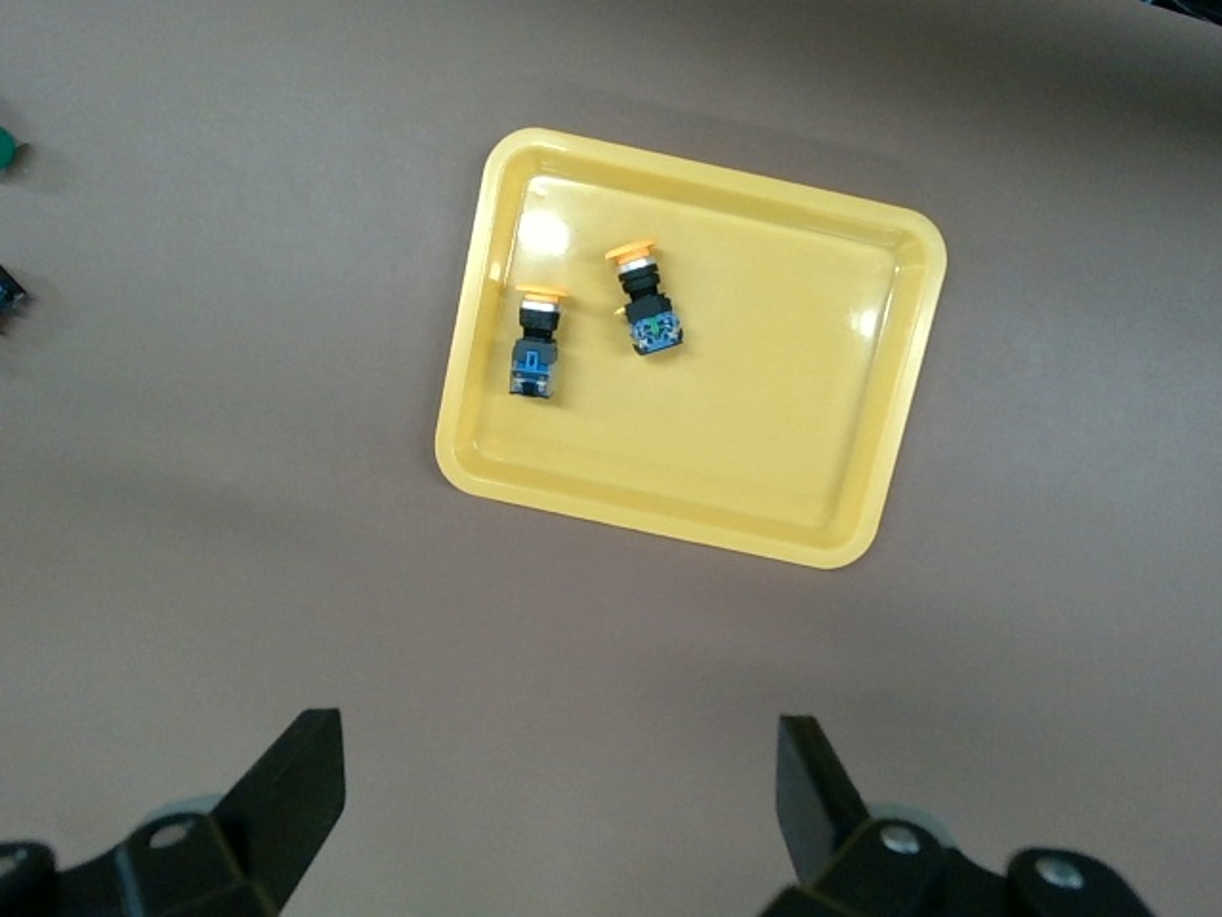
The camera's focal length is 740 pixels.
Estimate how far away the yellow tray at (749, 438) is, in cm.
53.6
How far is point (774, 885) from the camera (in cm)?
61.0
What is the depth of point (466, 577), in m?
0.584
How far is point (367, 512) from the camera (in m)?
0.579
